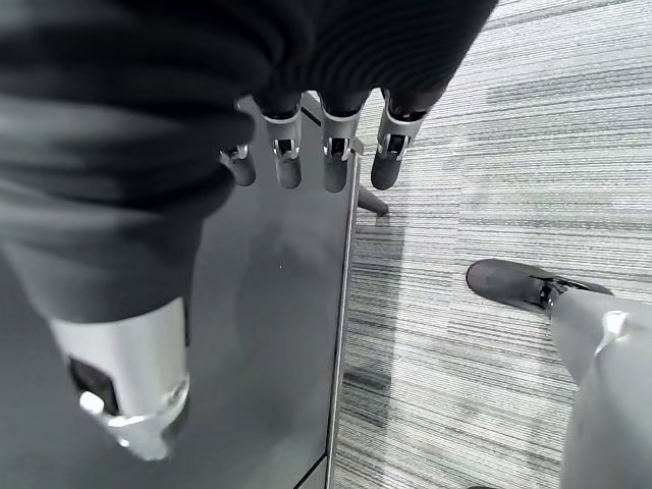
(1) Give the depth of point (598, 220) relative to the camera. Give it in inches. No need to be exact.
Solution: 18 in.
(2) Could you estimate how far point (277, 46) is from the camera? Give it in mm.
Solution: 62 mm.
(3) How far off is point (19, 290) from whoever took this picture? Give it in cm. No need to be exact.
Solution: 13 cm.
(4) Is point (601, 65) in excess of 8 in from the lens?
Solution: Yes.
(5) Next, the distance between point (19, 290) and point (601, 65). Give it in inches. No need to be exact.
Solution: 27 in.
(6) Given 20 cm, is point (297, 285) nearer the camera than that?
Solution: No.
